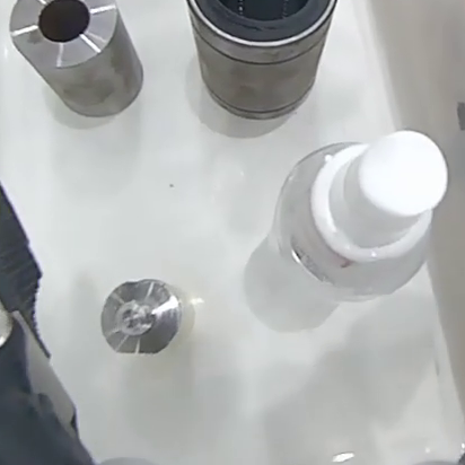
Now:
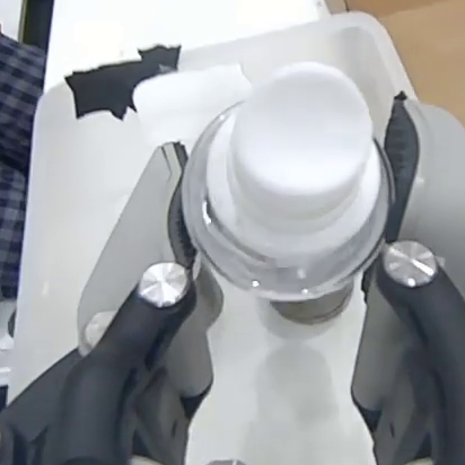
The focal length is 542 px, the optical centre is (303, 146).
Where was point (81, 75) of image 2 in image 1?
out of view
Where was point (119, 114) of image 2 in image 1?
out of view
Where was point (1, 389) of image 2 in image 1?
out of view
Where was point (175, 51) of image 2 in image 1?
out of view
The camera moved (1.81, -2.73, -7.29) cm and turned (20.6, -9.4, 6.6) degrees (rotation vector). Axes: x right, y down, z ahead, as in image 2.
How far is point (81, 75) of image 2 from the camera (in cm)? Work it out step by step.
In image 1: out of view, so can't triangulate
Depth ≈ 29.8 cm
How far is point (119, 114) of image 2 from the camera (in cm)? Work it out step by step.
In image 1: out of view, so can't triangulate
Depth ≈ 32.0 cm
